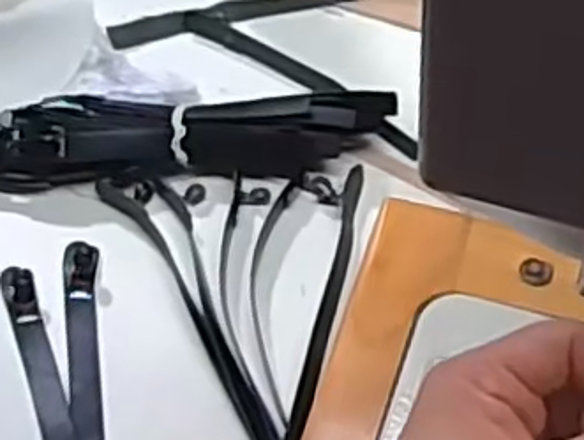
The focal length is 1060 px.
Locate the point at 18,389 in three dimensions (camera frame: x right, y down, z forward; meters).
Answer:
(-0.135, 0.084, 0.518)

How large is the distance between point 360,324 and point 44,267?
17.2 cm

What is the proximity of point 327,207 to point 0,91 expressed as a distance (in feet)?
0.720

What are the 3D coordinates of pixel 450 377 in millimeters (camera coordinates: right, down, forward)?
(47, 47, 316)

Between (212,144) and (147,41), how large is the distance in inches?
4.63

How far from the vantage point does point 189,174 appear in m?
0.589

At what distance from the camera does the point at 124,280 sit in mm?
557

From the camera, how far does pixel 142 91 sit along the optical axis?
2.072 ft

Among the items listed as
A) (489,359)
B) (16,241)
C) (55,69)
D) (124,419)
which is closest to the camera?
(489,359)

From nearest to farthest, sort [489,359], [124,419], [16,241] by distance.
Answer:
1. [489,359]
2. [124,419]
3. [16,241]

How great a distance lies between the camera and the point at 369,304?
0.519 m

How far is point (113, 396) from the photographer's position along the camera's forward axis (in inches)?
20.28

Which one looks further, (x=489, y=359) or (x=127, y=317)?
(x=127, y=317)

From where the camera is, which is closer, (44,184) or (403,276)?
(403,276)

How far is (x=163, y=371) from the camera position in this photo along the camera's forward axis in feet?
1.710

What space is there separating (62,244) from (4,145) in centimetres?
7.0

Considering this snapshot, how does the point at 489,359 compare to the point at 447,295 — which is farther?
the point at 447,295

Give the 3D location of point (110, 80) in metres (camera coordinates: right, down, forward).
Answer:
(-0.110, -0.084, 0.639)

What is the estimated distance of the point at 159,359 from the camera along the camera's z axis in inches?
20.69

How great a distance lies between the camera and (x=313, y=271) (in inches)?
21.85

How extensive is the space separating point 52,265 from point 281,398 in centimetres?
14.8

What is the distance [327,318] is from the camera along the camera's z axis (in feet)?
1.736

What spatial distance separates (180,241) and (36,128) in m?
0.119
